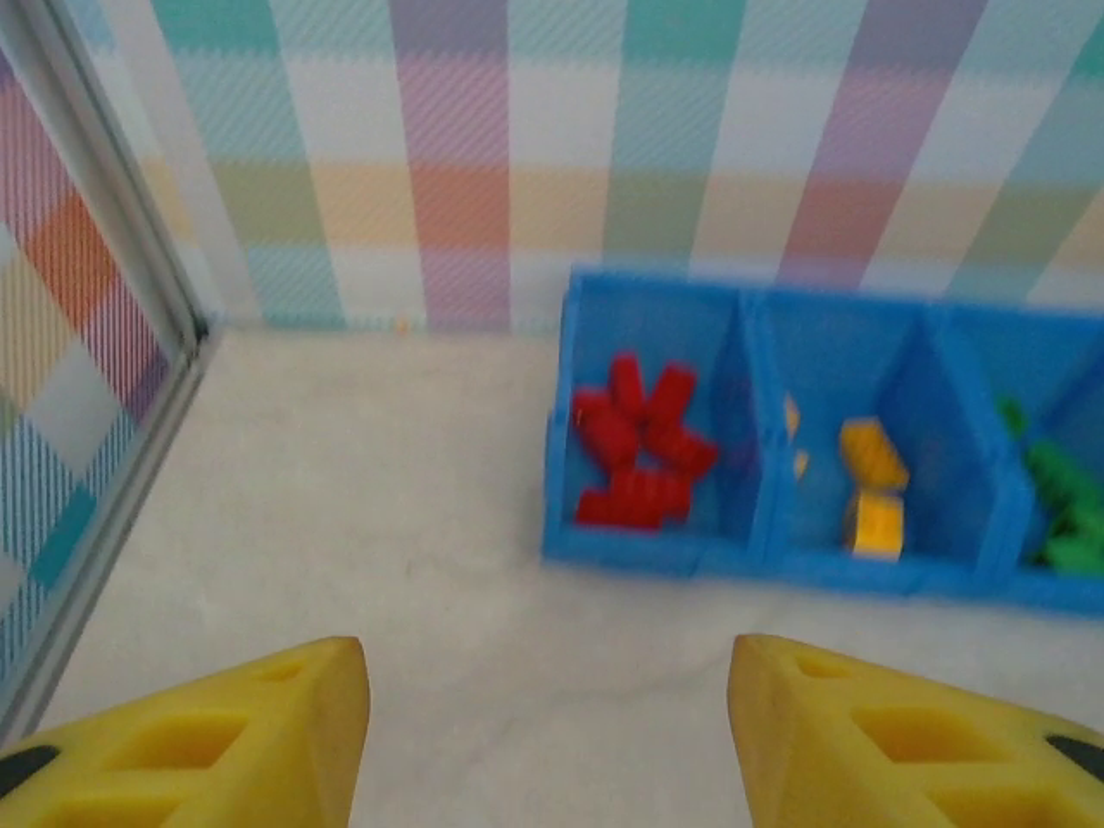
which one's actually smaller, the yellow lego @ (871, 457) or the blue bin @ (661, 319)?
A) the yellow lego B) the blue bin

A)

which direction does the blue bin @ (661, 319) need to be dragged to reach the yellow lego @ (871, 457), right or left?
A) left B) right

B)

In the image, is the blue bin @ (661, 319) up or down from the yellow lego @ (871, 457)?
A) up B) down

A)

